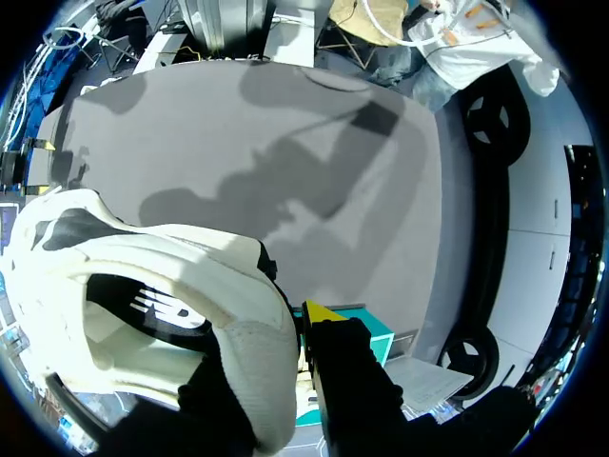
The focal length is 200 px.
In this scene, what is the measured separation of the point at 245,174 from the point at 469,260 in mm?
2438

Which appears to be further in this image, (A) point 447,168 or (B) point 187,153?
(A) point 447,168

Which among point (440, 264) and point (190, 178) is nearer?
point (190, 178)

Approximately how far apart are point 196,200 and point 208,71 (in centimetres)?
34.2

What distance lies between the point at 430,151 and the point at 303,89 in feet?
1.389

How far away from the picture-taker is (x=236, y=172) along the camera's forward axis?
0.398m

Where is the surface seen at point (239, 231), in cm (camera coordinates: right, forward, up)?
(-12.2, 40.7, -0.8)

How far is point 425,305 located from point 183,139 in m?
0.832

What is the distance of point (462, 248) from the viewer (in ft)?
5.240

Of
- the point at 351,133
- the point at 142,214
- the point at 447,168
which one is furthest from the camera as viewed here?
the point at 447,168

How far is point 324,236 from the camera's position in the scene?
44.4 cm

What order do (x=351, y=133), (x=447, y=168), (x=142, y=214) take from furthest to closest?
(x=447, y=168) → (x=351, y=133) → (x=142, y=214)

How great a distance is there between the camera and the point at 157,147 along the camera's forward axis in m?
0.355

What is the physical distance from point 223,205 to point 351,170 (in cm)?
29.7

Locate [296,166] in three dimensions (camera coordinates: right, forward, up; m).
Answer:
(-0.004, 0.421, 0.134)

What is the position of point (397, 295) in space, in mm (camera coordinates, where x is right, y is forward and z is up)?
(280, 498, -191)

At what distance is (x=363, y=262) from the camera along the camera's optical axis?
1.534 feet

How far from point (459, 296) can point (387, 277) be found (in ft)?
6.775

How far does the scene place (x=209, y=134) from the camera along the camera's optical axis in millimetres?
380

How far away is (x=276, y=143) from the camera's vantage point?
0.410m

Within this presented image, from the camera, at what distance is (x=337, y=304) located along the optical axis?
461 millimetres

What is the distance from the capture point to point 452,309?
1633 millimetres

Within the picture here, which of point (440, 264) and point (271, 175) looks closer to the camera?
point (271, 175)
